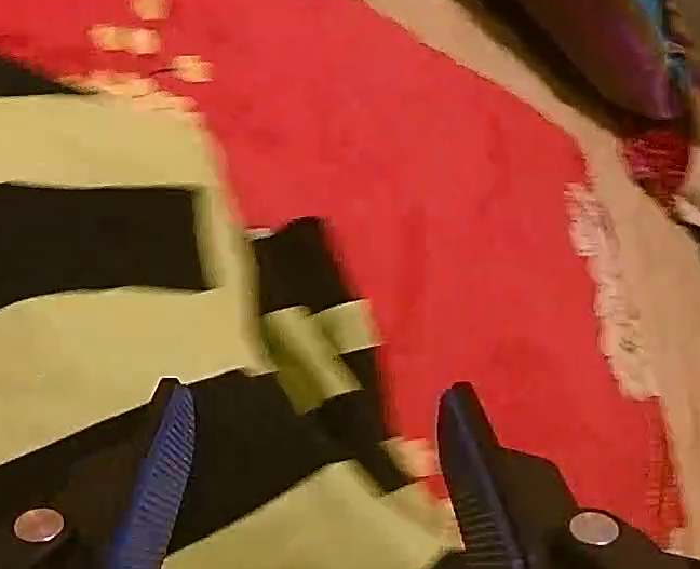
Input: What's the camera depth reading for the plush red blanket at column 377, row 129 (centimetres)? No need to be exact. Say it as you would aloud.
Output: forty-four centimetres
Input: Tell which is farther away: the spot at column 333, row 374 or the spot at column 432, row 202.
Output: the spot at column 432, row 202
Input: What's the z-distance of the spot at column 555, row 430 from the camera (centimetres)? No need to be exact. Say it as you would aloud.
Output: forty-five centimetres
